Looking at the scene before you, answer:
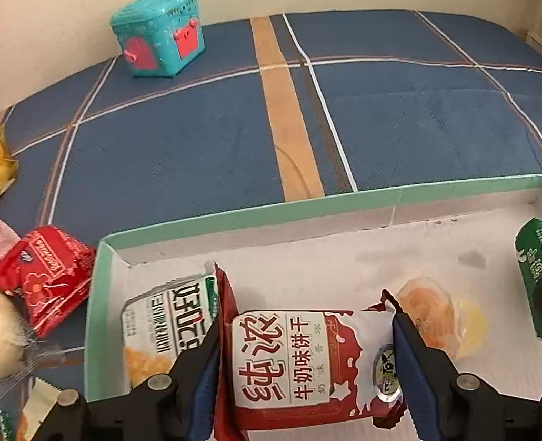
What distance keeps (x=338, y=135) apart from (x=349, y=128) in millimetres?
12

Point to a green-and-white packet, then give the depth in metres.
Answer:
[164,329], 0.135 metres

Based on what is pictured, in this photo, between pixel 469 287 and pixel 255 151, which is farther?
pixel 255 151

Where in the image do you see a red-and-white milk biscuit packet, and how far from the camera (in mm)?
(306, 365), 91 mm

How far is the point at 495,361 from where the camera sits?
128 mm

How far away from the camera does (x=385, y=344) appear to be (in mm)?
96

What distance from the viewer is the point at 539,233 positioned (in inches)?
4.92

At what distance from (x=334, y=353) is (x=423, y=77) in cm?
28.0

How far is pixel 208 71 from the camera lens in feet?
0.988

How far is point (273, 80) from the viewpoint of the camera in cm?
27.3

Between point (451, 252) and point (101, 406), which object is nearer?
point (101, 406)

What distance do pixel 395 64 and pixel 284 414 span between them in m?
0.315

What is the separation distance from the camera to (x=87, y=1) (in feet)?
1.006

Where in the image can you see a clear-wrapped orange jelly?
(443,323)

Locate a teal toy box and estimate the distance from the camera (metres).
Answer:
[159,31], 0.266 metres

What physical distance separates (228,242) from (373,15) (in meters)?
0.385

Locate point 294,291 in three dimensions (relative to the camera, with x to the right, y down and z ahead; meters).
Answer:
(0.012, 0.037, 0.166)

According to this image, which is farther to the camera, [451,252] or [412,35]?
[412,35]

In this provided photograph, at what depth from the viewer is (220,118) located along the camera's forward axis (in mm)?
253

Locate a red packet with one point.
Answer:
[48, 276]

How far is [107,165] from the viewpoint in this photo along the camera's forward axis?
241 millimetres

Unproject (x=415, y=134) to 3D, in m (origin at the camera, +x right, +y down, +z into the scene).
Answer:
(0.109, -0.068, 0.224)
